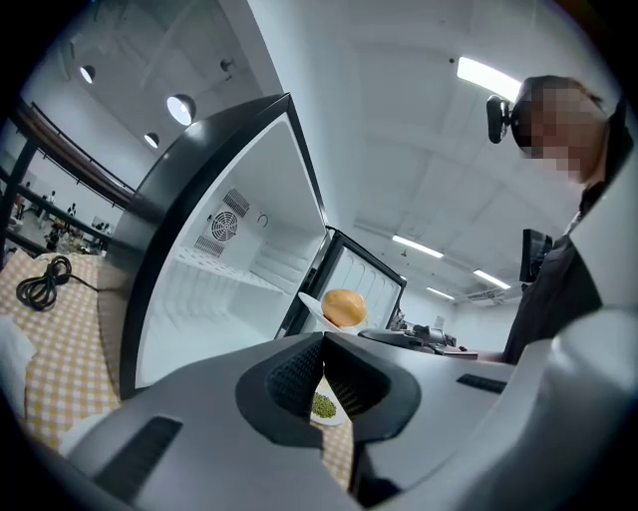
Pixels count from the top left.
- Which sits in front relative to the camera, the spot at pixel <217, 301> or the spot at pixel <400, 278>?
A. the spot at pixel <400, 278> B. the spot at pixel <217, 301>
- B. the spot at pixel <217, 301>
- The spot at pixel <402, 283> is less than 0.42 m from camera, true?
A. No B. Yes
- A. No
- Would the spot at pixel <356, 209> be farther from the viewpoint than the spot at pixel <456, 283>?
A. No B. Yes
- A. No
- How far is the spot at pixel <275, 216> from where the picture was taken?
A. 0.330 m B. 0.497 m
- B. 0.497 m
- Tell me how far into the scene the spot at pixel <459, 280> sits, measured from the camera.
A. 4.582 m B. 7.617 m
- A. 4.582 m
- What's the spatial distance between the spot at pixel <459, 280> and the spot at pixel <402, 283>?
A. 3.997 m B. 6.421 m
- B. 6.421 m
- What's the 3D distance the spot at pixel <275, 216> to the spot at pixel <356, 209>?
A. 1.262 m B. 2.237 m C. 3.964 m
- C. 3.964 m
